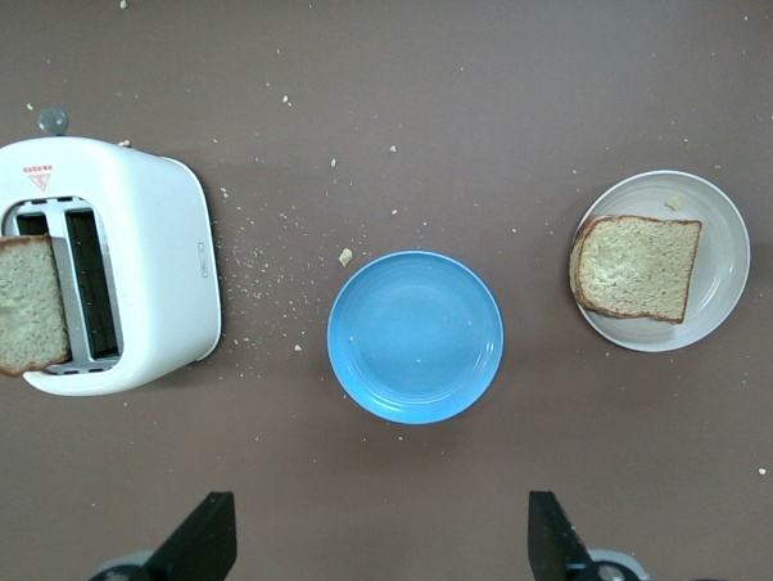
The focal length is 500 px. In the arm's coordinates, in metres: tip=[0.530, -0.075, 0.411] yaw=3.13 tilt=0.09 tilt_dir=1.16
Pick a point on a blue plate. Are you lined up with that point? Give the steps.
Blue plate: at (415, 321)
Spot straight below the gripper: (418, 306)
Gap right in the picture: about -0.004 m
Gap up in the picture: about -0.017 m
Picture right, in the arm's axes = (cos(yaw), sin(yaw)) = (cos(3.13), sin(3.13)) = (-1.000, 0.012)
Picture up, in the arm's axes = (-sin(yaw), cos(yaw)) = (-0.012, -1.000)
Move = gap right * picture right + gap up * picture up = -0.004 * (-1.000, 0.012) + (-0.017) * (-0.012, -1.000) = (0.004, 0.017) m
Goal = tip + move = (0.530, -0.075) + (0.004, 0.017) = (0.534, -0.058) m
Length of the move = sqrt(0.004^2 + 0.017^2) = 0.017 m
Lined up (within 0.02 m)? 0.017 < 0.02, so yes
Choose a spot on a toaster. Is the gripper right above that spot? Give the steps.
Toaster: at (121, 211)
Spot straight below the gripper: (418, 306)
Gap right in the picture: about -0.240 m
Gap up in the picture: about 0.109 m
Picture right, in the arm's axes = (cos(yaw), sin(yaw)) = (cos(3.13), sin(3.13)) = (-1.000, 0.012)
Picture up, in the arm's axes = (-sin(yaw), cos(yaw)) = (-0.012, -1.000)
Move = gap right * picture right + gap up * picture up = -0.240 * (-1.000, 0.012) + 0.109 * (-0.012, -1.000) = (0.239, -0.112) m
Goal = tip + move = (0.530, -0.075) + (0.239, -0.112) = (0.769, -0.187) m
Length of the move = sqrt(0.239^2 + (-0.112)^2) = 0.264 m
Lined up (within 0.02 m)? 0.264 >= 0.02, so no
